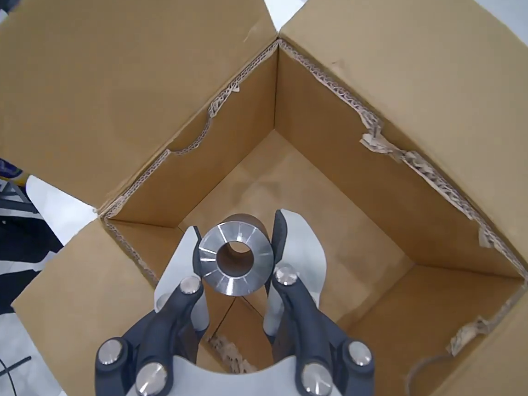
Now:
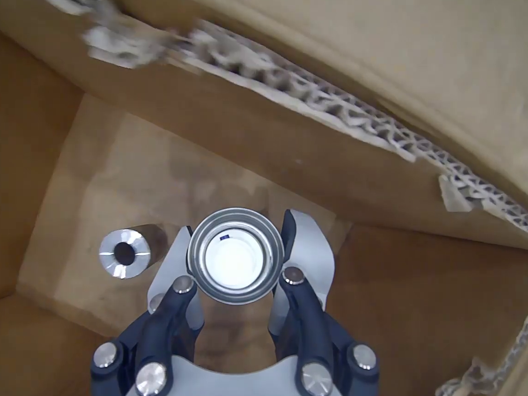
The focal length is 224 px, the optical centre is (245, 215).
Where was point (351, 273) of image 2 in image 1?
[409, 292]
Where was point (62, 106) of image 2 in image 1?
[265, 134]
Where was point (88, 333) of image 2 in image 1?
hidden
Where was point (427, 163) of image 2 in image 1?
[476, 221]
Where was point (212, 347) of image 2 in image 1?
hidden
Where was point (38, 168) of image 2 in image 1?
[237, 162]
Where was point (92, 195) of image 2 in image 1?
[255, 188]
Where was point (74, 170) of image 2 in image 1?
[250, 169]
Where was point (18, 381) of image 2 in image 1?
hidden
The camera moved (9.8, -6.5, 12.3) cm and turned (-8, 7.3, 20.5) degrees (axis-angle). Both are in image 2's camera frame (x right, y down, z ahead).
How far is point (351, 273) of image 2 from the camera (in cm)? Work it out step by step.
Same point in image 1: (409, 292)
Lens distortion: too large to triangulate
Estimated depth: about 18.7 cm
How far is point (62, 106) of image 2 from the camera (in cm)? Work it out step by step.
Same point in image 1: (265, 134)
Lens distortion: too large to triangulate
Estimated depth: about 18.7 cm
